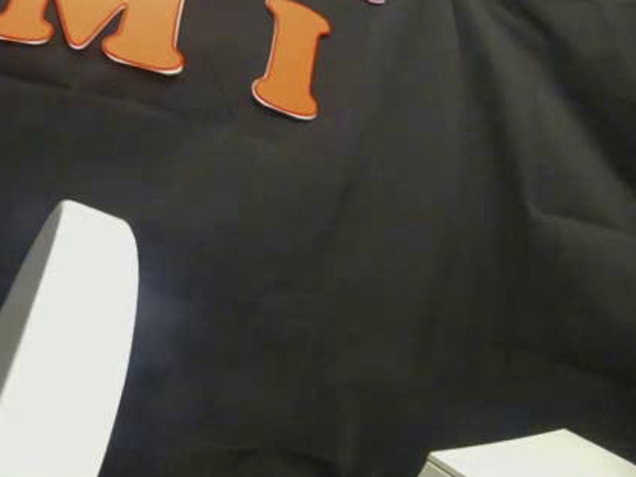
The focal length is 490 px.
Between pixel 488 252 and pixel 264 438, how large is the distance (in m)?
0.985

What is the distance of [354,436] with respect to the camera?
1421 millimetres

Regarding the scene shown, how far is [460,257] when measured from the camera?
1.531m

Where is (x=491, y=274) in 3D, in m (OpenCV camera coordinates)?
(0.624, 0.109, 1.616)

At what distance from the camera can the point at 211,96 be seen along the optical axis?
3.382 ft

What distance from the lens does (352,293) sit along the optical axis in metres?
1.312

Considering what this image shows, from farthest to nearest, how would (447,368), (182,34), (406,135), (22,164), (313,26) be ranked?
(447,368) > (406,135) > (313,26) > (182,34) > (22,164)

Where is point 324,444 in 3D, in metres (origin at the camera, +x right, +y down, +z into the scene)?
(0.067, 0.679, 1.359)

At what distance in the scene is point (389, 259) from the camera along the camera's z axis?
1.368 m

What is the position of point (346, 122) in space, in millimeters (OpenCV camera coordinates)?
(98, -335, 1243)

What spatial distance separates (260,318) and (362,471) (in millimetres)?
793

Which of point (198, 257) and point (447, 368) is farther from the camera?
point (447, 368)

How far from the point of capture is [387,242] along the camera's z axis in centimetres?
135.8

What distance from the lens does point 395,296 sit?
1.400m

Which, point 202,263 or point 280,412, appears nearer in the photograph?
point 202,263

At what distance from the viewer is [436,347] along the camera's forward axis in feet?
5.017

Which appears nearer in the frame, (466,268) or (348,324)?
(348,324)

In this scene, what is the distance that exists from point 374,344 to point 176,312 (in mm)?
611

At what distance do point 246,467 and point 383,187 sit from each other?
3.097 feet

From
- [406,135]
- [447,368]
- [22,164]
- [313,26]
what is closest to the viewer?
[22,164]

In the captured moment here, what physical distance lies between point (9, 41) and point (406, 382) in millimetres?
1486

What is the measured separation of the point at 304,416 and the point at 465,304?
675 mm

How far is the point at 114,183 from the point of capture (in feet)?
3.071
